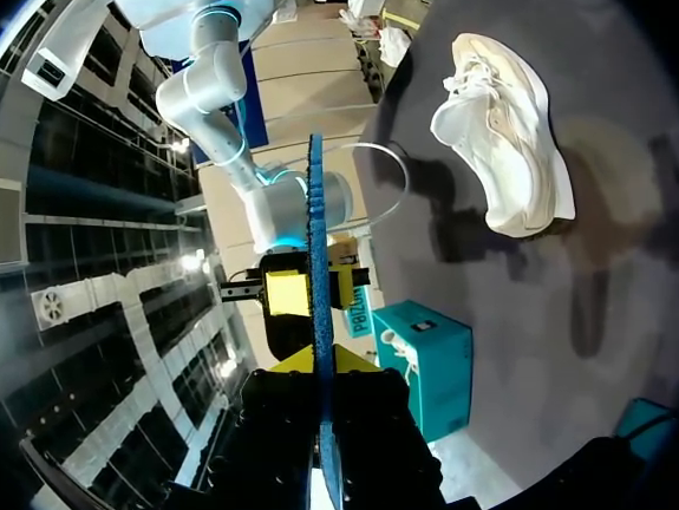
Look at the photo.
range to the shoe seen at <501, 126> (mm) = 187
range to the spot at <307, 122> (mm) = 2107
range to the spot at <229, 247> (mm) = 2180
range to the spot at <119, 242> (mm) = 3444
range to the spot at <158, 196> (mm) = 4640
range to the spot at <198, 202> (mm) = 5378
